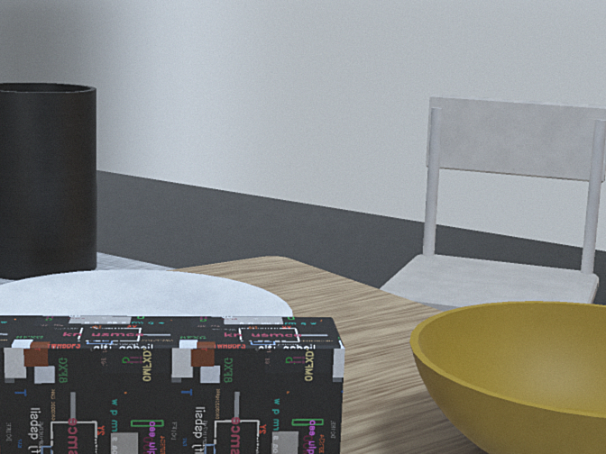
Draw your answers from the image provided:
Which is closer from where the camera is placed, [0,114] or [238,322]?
[238,322]

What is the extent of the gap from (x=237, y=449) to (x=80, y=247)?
273mm

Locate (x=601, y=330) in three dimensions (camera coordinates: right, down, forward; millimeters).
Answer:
(124, 43, 447)

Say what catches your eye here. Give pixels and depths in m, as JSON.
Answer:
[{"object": "bowl", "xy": [582, 377], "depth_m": 0.440}, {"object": "mug", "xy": [36, 178], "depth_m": 0.600}]

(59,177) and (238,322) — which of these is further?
(59,177)

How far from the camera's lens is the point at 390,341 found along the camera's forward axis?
0.522 metres

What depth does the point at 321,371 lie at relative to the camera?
1.237 feet

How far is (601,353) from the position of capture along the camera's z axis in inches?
17.47

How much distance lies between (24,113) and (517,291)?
73.30 inches

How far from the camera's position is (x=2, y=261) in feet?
2.008

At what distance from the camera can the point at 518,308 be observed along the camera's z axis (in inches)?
17.69

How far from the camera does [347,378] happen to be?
470mm

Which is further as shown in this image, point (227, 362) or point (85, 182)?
point (85, 182)

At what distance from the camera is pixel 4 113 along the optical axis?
594 millimetres

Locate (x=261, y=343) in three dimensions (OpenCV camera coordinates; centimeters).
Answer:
(-1.4, 4.0, 37.6)

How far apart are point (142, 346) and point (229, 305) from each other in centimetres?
16.9

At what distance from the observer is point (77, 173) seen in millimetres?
612

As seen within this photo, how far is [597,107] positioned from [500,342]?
6.931 ft
